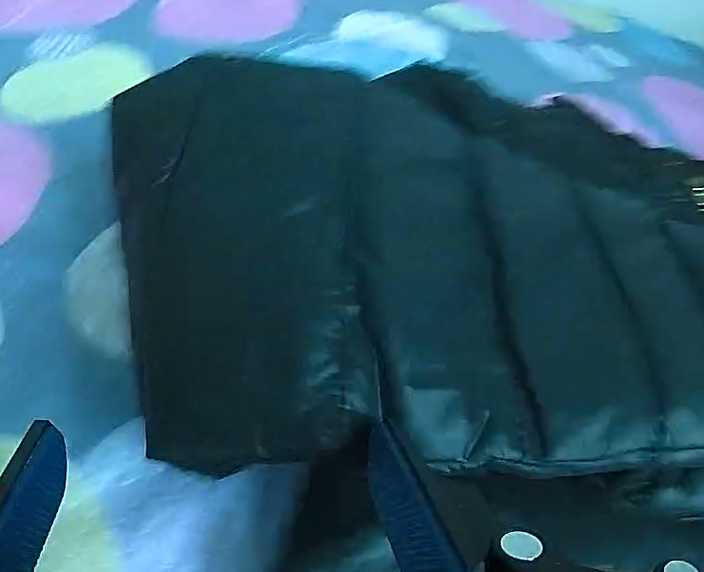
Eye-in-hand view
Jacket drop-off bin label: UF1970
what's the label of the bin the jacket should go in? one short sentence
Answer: The jacket should go in bin UF1970.
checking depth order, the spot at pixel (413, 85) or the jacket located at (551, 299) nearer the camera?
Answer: Pretty sure it's the jacket located at (551, 299).
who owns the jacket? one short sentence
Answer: I can't tell who owns it from the photo.
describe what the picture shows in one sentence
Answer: A dark quilted puffer jacket lies on a blue fabric with colorful polka dots, with a gripper's fingers reaching in at the bottom.
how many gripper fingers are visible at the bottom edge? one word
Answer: Two
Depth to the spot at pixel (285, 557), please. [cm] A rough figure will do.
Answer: Somewhere near 16 cm.
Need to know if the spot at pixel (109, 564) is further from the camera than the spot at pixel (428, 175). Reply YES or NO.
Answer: NO
